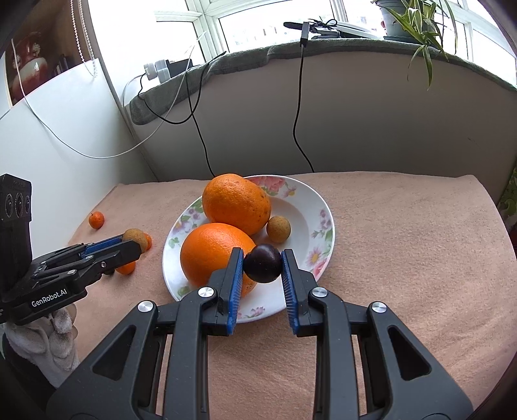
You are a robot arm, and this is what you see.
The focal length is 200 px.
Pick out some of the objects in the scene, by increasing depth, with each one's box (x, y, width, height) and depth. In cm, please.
orange fruit: [180, 223, 76, 74]; 14.1 cm
orange fruit: [202, 173, 69, 62]; 17.8 cm
white floral plate: [163, 175, 172, 148]; 17.9 cm
orange fruit: [89, 211, 16, 19]; 32.7 cm
white power adapter: [144, 59, 27, 25]; 38.0 cm
green towel: [130, 38, 387, 87]; 39.5 cm

